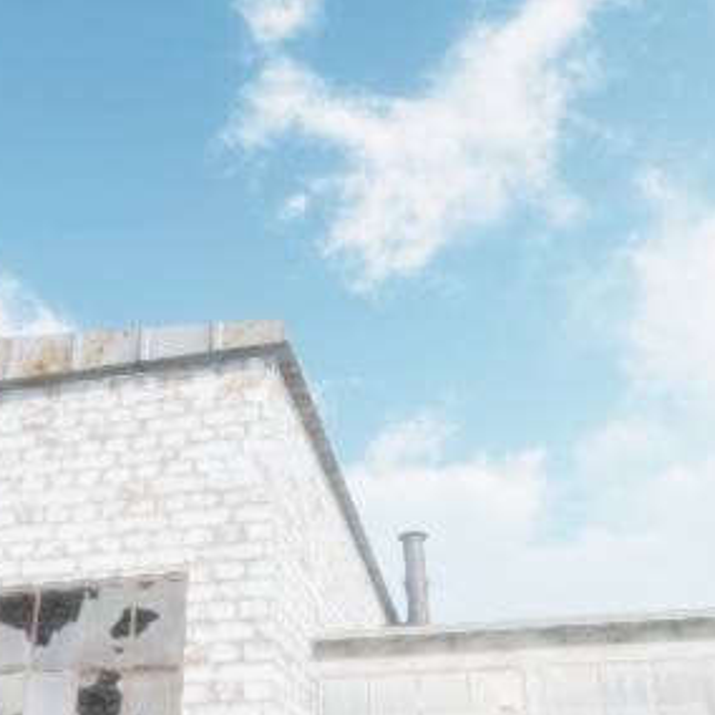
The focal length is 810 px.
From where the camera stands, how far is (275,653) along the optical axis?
9.26 meters

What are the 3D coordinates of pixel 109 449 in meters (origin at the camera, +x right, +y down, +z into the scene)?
(-3.52, 1.34, 10.99)

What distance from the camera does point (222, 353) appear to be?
1134 cm

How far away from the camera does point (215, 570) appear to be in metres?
9.78

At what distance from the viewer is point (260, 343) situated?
1120cm

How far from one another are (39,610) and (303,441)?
1126 centimetres

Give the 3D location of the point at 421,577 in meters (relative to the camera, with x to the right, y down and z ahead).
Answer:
(1.74, 6.28, 22.12)

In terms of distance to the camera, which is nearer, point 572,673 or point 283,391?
point 283,391

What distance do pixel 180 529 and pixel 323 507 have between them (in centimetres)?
432

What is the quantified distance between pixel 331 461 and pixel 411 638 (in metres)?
3.84

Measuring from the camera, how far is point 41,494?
35.3ft

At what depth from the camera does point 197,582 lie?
9.72 meters

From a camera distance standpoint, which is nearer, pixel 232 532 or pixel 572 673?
pixel 232 532

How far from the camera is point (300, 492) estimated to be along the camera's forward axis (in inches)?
479

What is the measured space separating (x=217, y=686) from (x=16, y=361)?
5.84m

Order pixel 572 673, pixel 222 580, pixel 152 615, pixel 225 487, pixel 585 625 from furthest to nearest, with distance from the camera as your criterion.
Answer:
pixel 152 615 > pixel 572 673 > pixel 585 625 > pixel 225 487 > pixel 222 580

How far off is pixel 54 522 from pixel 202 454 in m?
2.25

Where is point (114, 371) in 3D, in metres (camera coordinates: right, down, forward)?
(-3.57, 0.26, 11.56)

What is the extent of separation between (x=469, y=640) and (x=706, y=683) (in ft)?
17.2

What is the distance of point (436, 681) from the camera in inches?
567

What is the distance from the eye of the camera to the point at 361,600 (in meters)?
17.6

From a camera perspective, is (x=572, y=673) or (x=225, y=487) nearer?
(x=225, y=487)

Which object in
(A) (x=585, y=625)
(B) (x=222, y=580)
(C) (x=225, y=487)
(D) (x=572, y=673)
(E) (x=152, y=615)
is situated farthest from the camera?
(E) (x=152, y=615)
